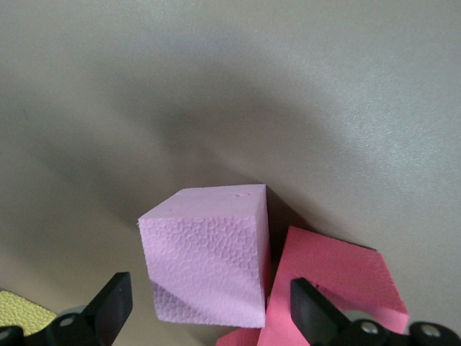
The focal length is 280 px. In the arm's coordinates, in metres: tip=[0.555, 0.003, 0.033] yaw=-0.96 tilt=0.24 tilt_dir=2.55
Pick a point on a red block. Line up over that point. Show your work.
Red block: at (332, 277)
Spot straight below the gripper: (213, 275)
Offset right in the picture ≈ 0.065 m
Offset up in the picture ≈ 0.012 m
Picture right, in the arm's axes = (cos(yaw), sin(yaw)) = (cos(-0.96), sin(-0.96)) = (0.574, -0.819)
Picture up, in the arm's axes = (-sin(yaw), cos(yaw)) = (0.819, 0.574)
Move = offset right · picture right + offset up · picture up = 0.065 · (0.574, -0.819) + 0.012 · (0.819, 0.574) = (0.047, -0.046) m
New position = tip + move = (0.555, 0.003) + (0.047, -0.046) = (0.602, -0.043) m
Length of the move = √(0.047² + (-0.046)²) = 0.066 m
Lined up before moving (within 0.02 m)? 0.066 ≥ 0.02, so no
